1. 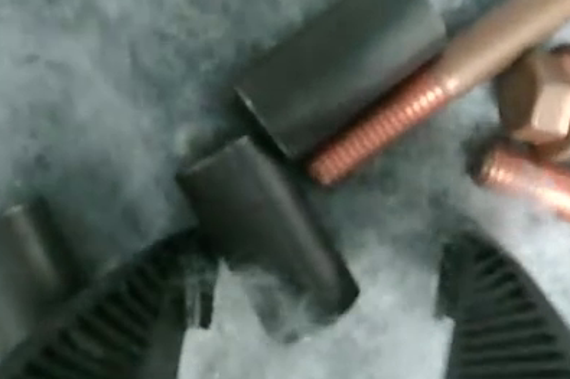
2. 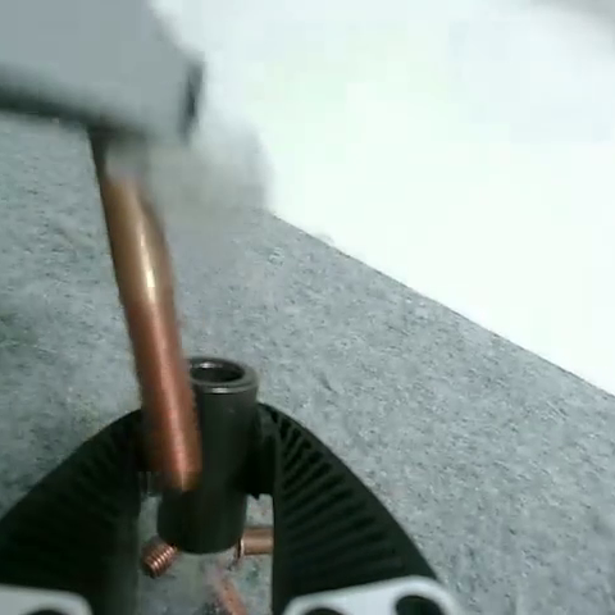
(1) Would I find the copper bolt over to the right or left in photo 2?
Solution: Left
